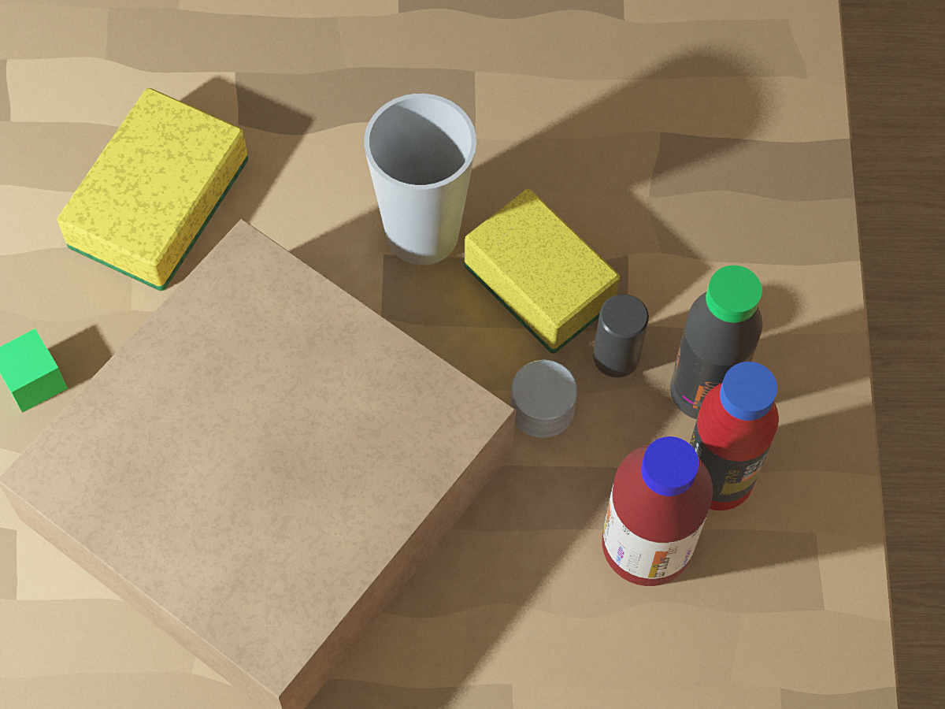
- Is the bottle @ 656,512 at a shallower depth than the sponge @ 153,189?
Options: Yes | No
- Yes
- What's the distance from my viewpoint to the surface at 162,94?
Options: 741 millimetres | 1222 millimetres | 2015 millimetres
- 1222 millimetres
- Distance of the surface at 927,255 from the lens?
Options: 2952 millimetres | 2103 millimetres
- 2103 millimetres
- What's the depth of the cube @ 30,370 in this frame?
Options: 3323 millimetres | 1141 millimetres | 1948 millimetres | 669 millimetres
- 1141 millimetres
